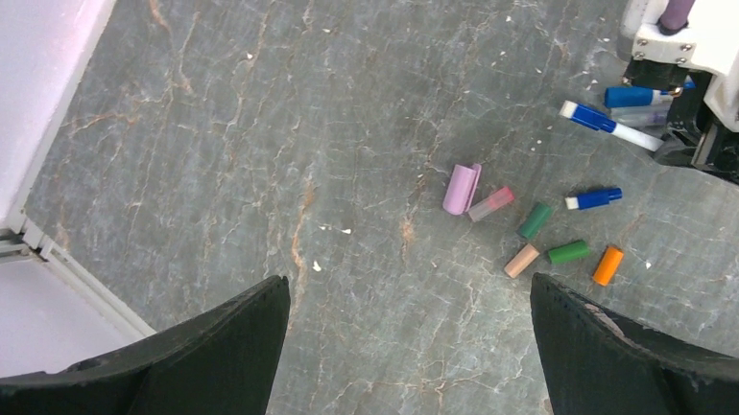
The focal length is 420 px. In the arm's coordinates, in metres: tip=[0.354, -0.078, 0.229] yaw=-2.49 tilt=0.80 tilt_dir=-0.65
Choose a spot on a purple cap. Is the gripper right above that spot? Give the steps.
Purple cap: pixel (462, 188)
Spot straight below the gripper: (476, 224)
Error right in the image ≈ -0.009 m
Error up in the image ≈ 0.031 m
Image right, in the arm's axes = (cos(yaw), sin(yaw)) = (cos(-2.49), sin(-2.49)) = (-0.795, -0.606)
Image up, in the arm's axes = (-sin(yaw), cos(yaw)) = (0.606, -0.795)
Move = error right × image right + error up × image up = -0.009 × (-0.795, -0.606) + 0.031 × (0.606, -0.795) = (0.026, -0.019) m
Goal = tip + move = (0.354, -0.078) + (0.026, -0.019) = (0.380, -0.097) m
Length of the move = √(0.026² + (-0.019)²) = 0.032 m
Lined up (within 0.02 m)? 0.032 ≥ 0.02, so no
